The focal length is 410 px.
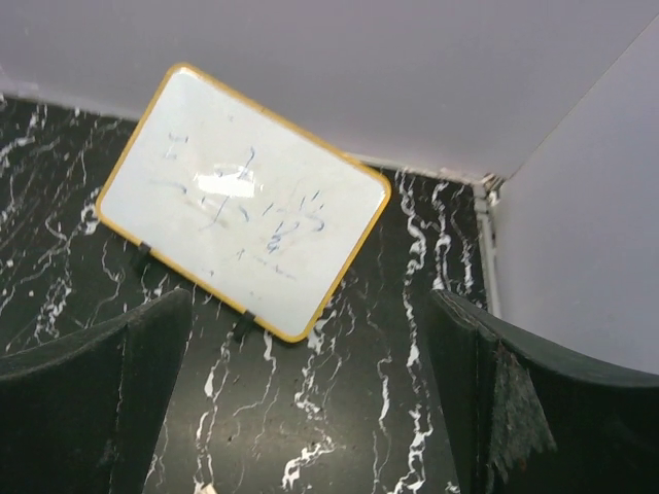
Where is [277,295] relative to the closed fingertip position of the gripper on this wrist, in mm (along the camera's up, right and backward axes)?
(-34, -51, -308)

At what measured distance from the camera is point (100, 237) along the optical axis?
1.636ft

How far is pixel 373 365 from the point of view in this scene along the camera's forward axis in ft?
1.591

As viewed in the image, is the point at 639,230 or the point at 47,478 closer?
the point at 47,478

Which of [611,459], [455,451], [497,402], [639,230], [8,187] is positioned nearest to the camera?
[611,459]

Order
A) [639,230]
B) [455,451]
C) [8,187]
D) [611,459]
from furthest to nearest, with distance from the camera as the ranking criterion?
[8,187] → [639,230] → [455,451] → [611,459]

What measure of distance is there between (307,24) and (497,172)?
15.06 inches

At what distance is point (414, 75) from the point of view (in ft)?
1.732

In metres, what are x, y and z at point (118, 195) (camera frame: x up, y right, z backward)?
(0.066, -0.250, -0.477)

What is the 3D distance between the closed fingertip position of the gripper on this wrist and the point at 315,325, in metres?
0.355

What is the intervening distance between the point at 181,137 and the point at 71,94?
10.23 inches

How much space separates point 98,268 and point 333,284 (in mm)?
282

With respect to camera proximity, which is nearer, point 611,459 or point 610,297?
point 611,459

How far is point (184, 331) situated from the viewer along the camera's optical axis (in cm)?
14.2

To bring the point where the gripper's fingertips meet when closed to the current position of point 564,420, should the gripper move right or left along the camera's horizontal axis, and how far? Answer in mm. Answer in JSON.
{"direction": "right", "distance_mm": 47}

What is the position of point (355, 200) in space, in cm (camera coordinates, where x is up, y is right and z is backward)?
(5.6, 2.8, -44.5)

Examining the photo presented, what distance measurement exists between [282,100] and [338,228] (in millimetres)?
244

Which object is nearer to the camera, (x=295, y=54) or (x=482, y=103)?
(x=295, y=54)

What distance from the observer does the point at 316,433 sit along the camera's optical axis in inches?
17.15

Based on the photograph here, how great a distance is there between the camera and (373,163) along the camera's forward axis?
0.649 meters

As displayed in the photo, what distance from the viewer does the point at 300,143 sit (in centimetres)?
45.4

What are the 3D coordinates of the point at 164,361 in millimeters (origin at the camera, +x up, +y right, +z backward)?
(-33, -50, -122)

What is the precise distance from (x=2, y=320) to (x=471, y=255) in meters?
0.586

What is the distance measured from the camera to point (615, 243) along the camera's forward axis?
425 millimetres

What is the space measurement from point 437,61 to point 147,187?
38.7cm

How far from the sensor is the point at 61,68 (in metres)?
0.560

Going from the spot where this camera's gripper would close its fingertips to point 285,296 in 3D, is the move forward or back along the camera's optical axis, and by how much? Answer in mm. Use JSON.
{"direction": "forward", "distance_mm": 307}
